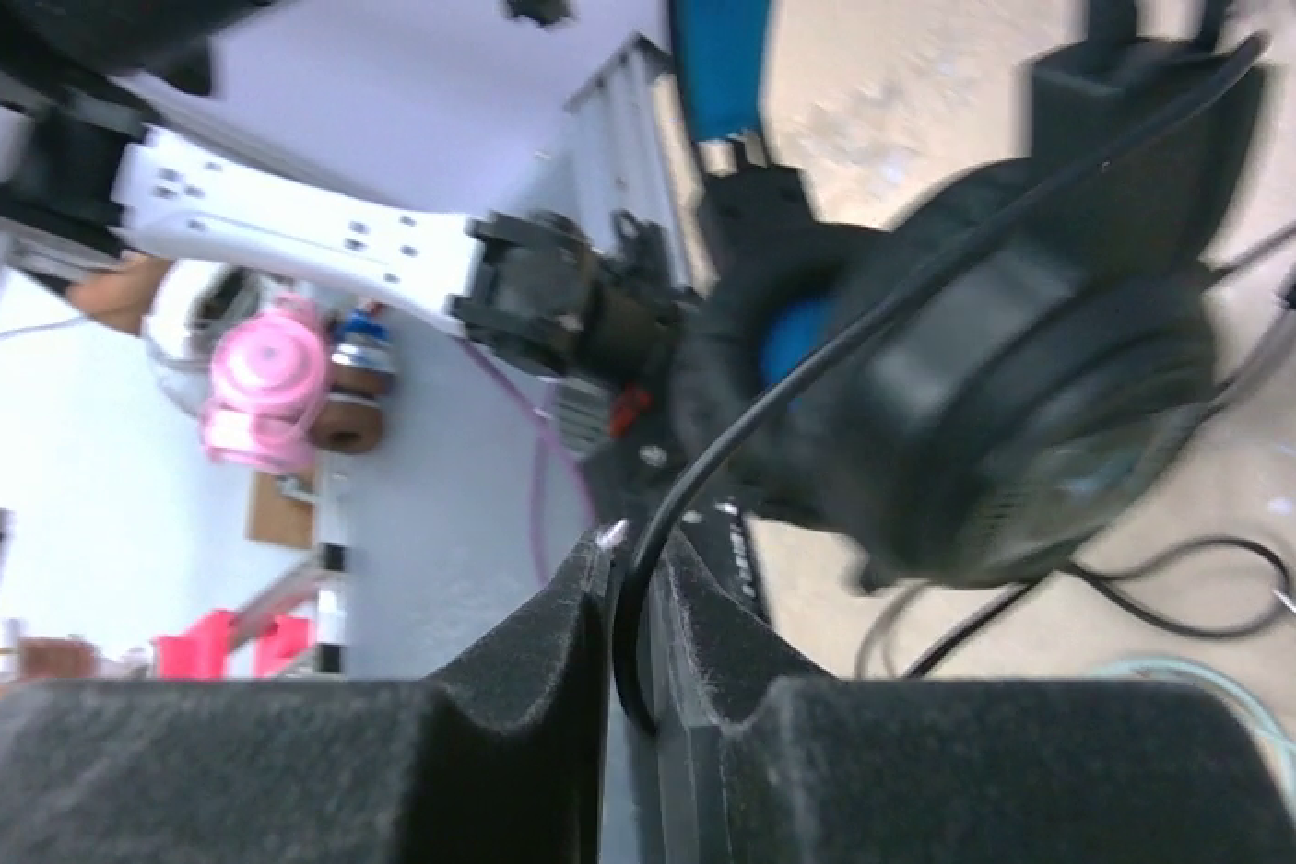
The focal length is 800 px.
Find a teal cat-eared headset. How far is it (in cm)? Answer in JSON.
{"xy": [1001, 373], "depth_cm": 15.3}
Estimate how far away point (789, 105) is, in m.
0.528
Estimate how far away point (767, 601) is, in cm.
45.0
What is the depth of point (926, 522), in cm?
17.5
